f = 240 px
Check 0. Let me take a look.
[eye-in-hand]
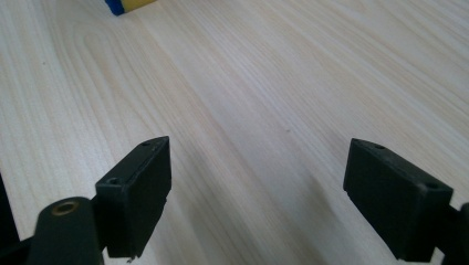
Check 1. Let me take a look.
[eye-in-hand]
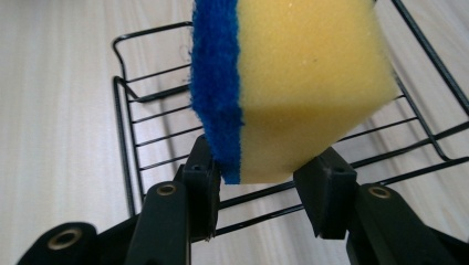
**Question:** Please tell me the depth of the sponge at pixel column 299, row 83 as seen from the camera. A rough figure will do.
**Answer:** about 39 millimetres

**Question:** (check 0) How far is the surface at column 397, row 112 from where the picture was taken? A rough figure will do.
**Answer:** about 135 millimetres

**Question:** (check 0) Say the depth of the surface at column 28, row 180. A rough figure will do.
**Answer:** about 121 millimetres

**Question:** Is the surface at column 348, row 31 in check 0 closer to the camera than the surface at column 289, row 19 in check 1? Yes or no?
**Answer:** no

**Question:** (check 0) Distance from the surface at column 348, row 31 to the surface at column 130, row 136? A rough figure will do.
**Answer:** about 154 millimetres

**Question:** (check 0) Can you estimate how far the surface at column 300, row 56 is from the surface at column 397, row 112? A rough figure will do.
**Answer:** about 65 millimetres

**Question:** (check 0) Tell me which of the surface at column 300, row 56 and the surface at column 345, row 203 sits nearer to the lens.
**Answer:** the surface at column 345, row 203

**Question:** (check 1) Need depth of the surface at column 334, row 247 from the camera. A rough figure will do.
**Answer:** about 167 millimetres

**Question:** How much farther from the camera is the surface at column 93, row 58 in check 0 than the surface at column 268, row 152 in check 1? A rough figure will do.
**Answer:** 87 millimetres

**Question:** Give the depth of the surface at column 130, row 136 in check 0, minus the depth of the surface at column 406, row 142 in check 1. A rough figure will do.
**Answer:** -58 millimetres

